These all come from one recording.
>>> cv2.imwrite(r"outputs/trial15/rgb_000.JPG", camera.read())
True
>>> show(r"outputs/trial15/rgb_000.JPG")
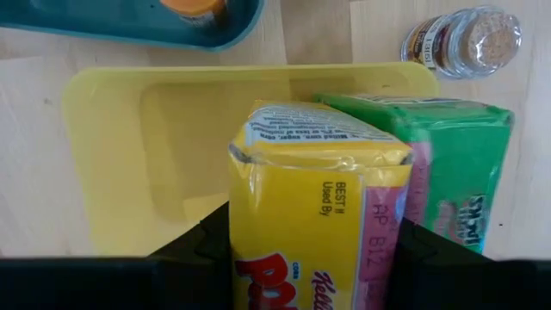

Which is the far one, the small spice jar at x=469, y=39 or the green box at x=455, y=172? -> small spice jar
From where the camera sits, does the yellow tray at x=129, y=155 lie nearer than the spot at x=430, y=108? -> No.
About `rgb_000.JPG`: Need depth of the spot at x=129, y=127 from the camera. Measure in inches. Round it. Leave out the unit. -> 8
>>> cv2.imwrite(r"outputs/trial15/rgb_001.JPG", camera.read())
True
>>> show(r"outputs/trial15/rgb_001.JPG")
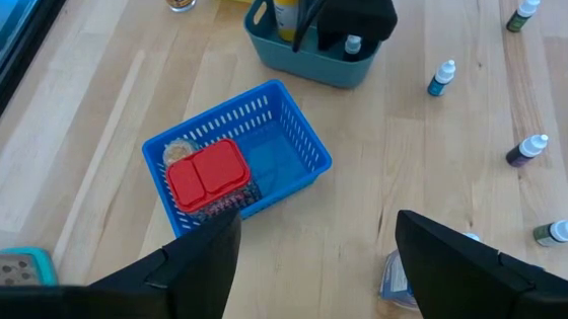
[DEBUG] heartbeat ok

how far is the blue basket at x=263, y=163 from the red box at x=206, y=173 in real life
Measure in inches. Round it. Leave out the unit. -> 4
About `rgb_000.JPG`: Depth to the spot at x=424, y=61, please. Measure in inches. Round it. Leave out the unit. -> 7
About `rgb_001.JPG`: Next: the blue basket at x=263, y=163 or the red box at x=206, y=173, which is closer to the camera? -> red box
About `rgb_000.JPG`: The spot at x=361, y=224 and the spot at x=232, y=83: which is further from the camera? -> spot at x=232, y=83
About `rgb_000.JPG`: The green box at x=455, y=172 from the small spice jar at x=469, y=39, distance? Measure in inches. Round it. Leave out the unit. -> 4
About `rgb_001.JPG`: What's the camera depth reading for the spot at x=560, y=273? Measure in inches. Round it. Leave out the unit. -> 12
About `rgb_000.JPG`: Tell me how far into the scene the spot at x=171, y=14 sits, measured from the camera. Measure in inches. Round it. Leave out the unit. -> 7
